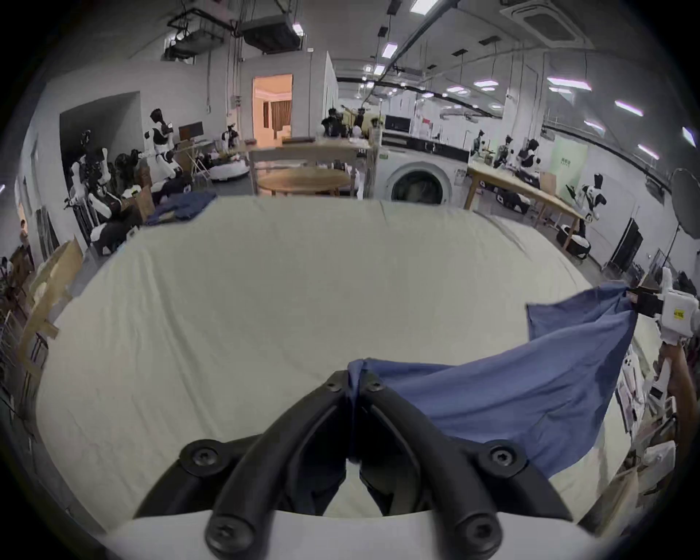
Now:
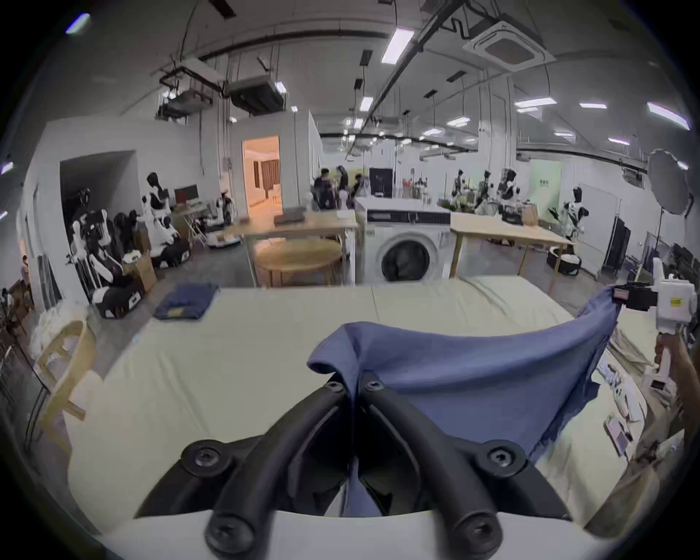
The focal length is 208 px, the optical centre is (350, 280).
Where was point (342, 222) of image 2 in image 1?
[354, 144]
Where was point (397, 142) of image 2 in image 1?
[418, 95]
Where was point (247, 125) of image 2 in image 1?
[260, 63]
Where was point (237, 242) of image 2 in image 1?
[241, 174]
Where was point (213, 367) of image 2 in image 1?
[195, 259]
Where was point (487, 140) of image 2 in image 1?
[513, 108]
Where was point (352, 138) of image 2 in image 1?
[371, 85]
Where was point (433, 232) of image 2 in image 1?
[449, 167]
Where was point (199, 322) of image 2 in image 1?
[191, 224]
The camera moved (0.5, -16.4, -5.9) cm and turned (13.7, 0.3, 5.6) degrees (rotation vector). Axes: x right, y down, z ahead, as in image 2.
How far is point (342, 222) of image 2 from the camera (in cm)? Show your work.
Match in image 1: (354, 144)
Lens distortion: too large to triangulate
Depth by eye ≈ 136.6 cm
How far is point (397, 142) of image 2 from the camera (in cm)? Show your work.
Match in image 1: (418, 95)
Lens distortion: too large to triangulate
Depth by eye ≈ 637.8 cm
